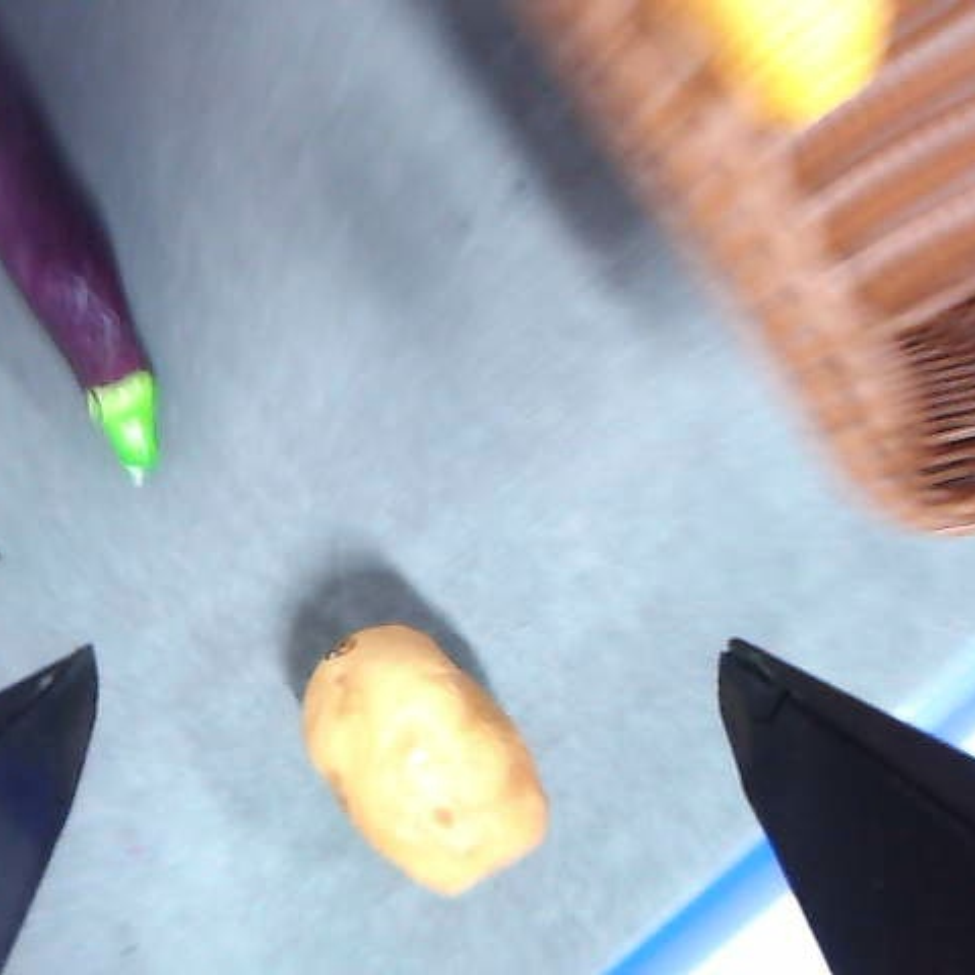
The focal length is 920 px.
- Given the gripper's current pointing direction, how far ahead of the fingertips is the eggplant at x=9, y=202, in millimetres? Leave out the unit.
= 168
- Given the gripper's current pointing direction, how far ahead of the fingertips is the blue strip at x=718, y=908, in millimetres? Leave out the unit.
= 160
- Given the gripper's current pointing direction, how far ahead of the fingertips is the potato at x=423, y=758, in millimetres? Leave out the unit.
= 112
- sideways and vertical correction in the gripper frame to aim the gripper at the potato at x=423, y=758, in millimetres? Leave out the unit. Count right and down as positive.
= (4, 98)
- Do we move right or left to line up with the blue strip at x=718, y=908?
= right
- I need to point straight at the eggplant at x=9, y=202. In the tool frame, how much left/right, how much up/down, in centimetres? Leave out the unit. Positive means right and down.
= (-11.7, -5.5)
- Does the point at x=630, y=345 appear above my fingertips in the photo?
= yes
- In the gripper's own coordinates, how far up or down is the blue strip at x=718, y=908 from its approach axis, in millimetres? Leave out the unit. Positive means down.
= 202
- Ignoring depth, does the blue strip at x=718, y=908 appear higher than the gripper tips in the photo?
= no
